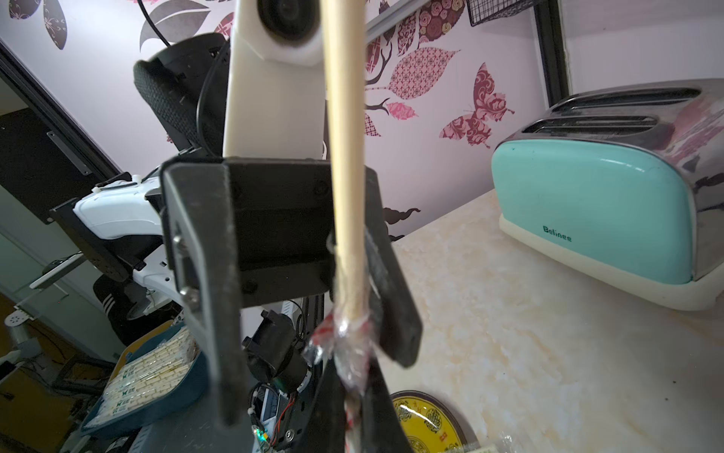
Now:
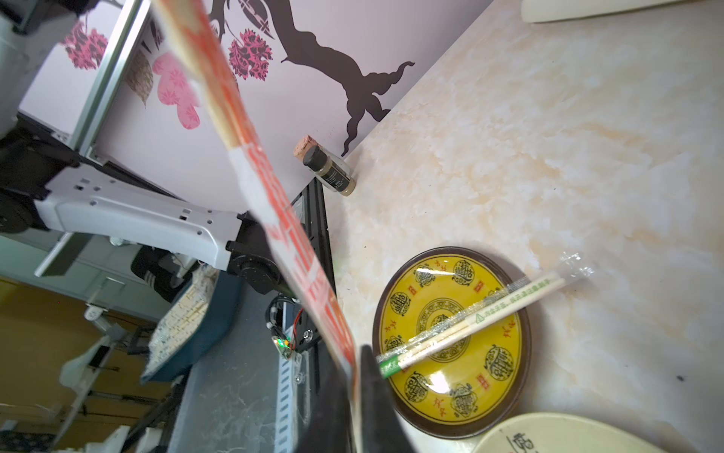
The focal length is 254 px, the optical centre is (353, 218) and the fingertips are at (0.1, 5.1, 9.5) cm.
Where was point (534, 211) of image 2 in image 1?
[489, 386]
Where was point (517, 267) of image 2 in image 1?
[472, 429]
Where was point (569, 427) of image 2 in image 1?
out of view
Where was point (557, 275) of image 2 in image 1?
[496, 449]
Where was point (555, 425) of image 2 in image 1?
out of view
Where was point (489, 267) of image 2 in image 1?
[452, 423]
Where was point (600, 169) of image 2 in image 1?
[533, 371]
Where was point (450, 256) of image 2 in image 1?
[426, 402]
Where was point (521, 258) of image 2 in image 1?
[476, 423]
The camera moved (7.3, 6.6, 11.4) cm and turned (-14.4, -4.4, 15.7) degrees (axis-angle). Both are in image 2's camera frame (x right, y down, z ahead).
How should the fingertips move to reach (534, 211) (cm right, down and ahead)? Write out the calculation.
In image 1: (489, 386)
Lens distortion: small, but non-square pixels can throw off triangulation
Estimated depth ~ 23.7 cm
Right of the camera = (x - centre x) * depth / focal length = (534 - 353) * 23.7 / 254 = 16.9 cm
Down from the camera = (y - centre y) * depth / focal length = (211 - 218) * 23.7 / 254 = -0.7 cm
Offset = (right, down, depth) - fingertips = (16.9, -0.7, 23.7) - (0.1, 5.1, 9.5) = (16.8, -5.8, 14.2) cm
If I closed now, would that point be between the fingertips? no
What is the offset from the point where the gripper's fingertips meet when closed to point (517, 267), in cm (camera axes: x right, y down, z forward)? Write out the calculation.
In image 1: (472, 429)
Lens distortion: small, but non-square pixels can throw off triangulation
Estimated depth ~ 22.5 cm
Right of the camera ~ 14.6 cm
Down from the camera ~ 4.1 cm
Offset = (right, down, depth) - fingertips = (14.6, 4.1, 22.5) - (0.1, 5.1, 9.5) = (14.5, -1.0, 13.0) cm
If I closed now, would that point be between the fingertips? no
